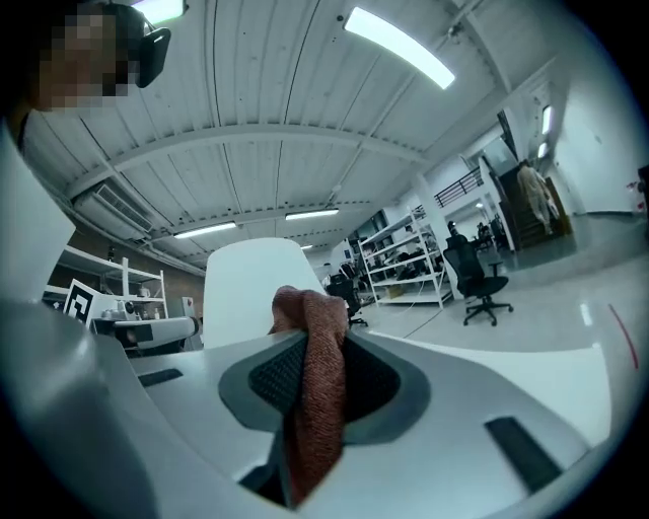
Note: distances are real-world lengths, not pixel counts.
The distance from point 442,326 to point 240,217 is 4.1 m.
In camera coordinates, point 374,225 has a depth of 6.2 m.
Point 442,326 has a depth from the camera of 1.7 m.
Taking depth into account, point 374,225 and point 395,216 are 1.0 m apart.
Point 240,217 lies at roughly 3.0 m from the camera.
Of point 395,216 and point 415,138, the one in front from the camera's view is point 415,138.
